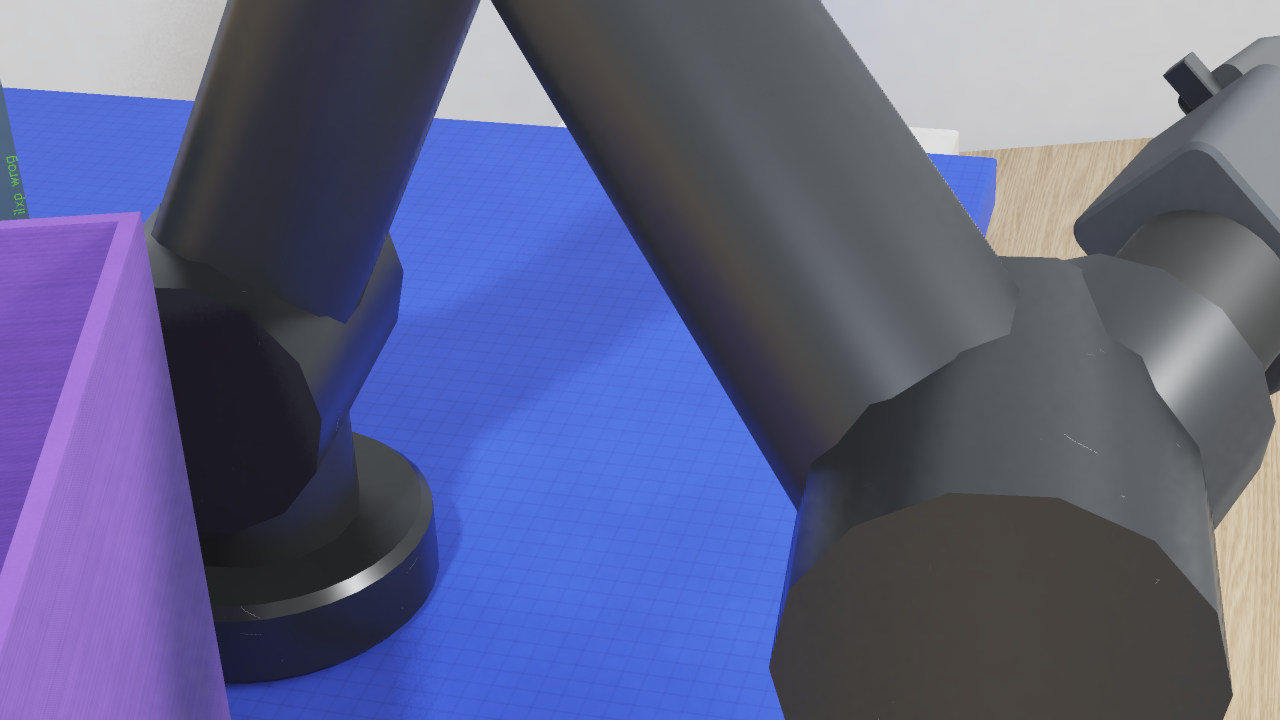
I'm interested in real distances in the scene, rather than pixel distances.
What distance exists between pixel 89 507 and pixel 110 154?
2.316ft

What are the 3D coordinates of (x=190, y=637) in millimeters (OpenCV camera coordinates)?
(-139, 86, 663)

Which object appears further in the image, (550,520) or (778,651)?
(550,520)

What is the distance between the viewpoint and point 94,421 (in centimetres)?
55.1

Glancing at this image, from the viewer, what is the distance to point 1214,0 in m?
3.204

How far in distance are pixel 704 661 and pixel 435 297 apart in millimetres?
316

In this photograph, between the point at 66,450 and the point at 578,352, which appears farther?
the point at 578,352

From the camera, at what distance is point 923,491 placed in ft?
1.501

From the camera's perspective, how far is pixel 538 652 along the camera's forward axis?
0.798 m

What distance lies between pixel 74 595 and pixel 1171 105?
116.47 inches

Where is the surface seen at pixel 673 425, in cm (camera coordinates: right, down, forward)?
(1.5, 2.8, 93.3)

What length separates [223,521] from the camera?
762 millimetres

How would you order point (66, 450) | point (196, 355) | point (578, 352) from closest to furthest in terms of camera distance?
point (66, 450), point (196, 355), point (578, 352)

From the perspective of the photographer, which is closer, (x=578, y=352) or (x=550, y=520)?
(x=550, y=520)

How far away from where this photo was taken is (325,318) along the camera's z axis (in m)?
0.750

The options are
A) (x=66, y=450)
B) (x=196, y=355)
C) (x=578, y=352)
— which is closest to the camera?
(x=66, y=450)

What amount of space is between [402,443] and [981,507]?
0.508 metres

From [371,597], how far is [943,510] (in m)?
0.377

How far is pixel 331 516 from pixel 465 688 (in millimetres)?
82

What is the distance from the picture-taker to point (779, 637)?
0.478 meters

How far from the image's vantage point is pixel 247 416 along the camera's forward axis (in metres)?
0.738

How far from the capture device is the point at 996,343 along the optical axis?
1.656 feet

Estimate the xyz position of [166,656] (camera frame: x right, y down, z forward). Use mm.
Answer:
(-137, 86, 624)
